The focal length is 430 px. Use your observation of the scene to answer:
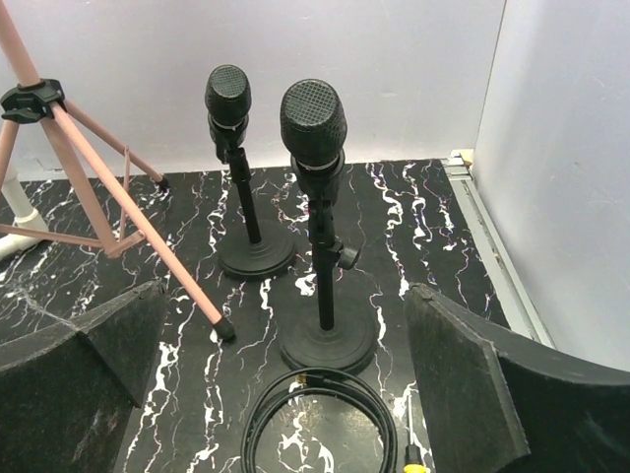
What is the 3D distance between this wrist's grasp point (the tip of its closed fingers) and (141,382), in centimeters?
5.3

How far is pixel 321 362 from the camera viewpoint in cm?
45.0

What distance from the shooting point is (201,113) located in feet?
2.432

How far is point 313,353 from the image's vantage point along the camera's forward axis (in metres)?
0.458

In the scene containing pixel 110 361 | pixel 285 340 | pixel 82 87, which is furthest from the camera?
pixel 82 87

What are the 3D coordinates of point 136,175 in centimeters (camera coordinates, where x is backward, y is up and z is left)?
(-78.2, 11.2, 33.1)

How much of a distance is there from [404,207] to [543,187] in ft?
0.656

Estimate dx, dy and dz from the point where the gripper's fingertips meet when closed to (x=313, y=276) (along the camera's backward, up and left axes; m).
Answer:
(-0.420, -0.034, -0.010)

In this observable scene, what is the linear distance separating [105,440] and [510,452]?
3.60 inches

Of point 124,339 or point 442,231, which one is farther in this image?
point 442,231

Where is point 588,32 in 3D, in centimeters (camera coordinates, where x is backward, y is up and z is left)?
(-43.8, 20.8, -27.8)

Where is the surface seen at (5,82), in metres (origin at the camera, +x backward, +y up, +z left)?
(-0.698, 0.259, 0.520)

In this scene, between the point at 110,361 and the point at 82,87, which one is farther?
the point at 82,87

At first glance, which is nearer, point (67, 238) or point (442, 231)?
point (67, 238)

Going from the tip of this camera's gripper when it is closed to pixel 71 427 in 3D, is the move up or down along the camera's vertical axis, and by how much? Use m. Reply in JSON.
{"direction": "down", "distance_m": 0.021}

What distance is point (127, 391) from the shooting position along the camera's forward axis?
115 mm

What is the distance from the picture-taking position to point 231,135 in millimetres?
459

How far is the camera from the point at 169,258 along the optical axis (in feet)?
1.521

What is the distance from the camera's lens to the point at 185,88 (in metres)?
0.713

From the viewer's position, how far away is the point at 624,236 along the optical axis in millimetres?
395

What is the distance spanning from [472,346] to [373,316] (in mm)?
430

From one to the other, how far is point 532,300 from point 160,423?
1.561 ft

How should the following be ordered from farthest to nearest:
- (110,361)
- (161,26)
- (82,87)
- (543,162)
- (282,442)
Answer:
(82,87) → (161,26) → (543,162) → (282,442) → (110,361)

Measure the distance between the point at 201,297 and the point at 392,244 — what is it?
276 mm

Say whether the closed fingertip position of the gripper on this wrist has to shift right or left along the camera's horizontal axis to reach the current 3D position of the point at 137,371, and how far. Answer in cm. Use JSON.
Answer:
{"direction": "left", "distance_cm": 4.0}

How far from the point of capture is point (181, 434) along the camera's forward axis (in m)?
0.416

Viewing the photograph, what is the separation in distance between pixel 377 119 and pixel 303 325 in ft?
1.395
